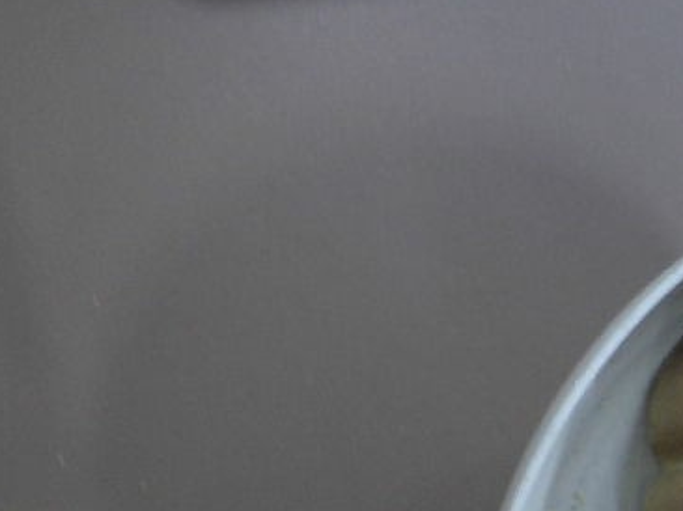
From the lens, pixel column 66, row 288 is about 22.6 centimetres away.
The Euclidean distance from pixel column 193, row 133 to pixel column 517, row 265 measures 10.2 centimetres.
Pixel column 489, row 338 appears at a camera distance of 25.4 centimetres.
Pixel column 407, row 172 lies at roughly 25.4 centimetres from the camera.
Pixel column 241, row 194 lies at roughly 24.1 centimetres from the camera.
